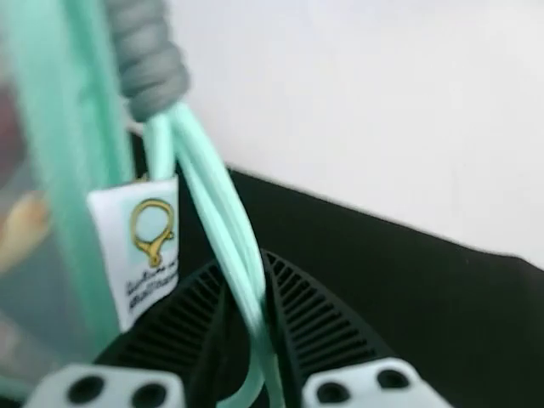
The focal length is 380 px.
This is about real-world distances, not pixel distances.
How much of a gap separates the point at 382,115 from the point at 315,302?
0.230 m

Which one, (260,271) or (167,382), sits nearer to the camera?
(167,382)

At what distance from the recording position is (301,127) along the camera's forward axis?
32.5cm

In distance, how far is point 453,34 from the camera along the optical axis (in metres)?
0.260

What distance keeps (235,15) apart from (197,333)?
10.21 inches

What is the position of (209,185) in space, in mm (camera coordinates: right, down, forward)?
(-21, -5, 109)

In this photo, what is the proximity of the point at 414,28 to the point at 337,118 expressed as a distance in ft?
0.275

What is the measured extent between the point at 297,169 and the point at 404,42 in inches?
5.25

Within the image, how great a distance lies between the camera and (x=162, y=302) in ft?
0.346

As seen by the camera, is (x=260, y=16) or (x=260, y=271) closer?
(x=260, y=271)

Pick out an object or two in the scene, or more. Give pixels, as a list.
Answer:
- teal pull cord (218,204)

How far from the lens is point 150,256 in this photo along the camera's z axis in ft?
0.332

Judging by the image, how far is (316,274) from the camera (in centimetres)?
29.9

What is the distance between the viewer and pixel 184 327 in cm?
9.7

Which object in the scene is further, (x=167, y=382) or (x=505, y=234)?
(x=505, y=234)

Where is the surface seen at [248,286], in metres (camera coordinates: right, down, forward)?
(-0.010, 0.025, 0.115)

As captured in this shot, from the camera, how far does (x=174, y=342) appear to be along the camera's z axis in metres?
0.092

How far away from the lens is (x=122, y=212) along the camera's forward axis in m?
0.092
